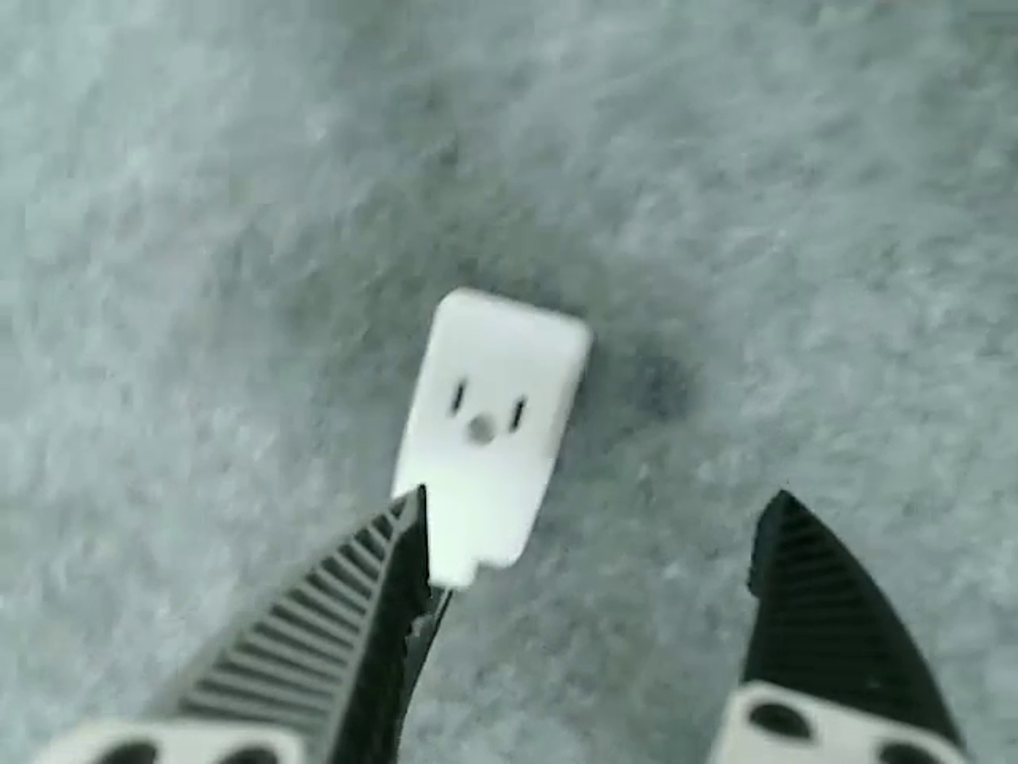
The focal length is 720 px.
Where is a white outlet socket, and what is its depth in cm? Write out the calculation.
Position in the image: (503, 365)
Opposite edges: (444, 587), (520, 302)
Size in pixels = √((520 − 444)² + (587 − 302)²) = 295 px
Physical size ≈ 6.2 cm
Distance = focal length × physical size / size in pixels = 720 × 6.2 / 295 = 15.1 cm
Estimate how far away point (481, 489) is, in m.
0.15
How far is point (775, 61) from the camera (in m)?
0.14
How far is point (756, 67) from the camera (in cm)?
14.1
